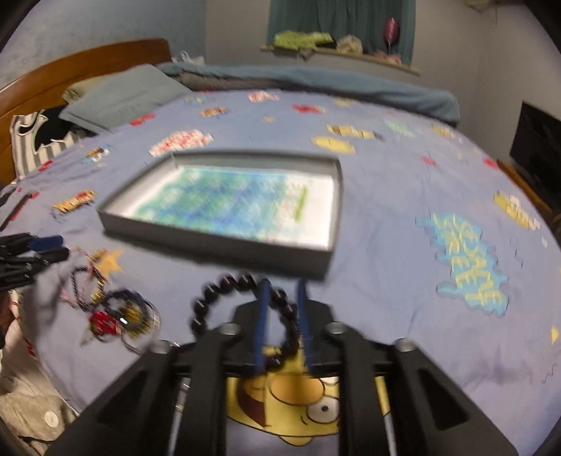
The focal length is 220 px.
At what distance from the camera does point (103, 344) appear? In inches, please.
About 5.5 in from the camera.
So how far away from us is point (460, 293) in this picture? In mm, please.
About 169 mm from the camera.
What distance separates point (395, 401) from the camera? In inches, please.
Somewhere near 1.8 in.
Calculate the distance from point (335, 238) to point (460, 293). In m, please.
I'd say 0.157 m.
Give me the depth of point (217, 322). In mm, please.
It's about 159 mm away.
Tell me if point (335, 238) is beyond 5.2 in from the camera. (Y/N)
Y
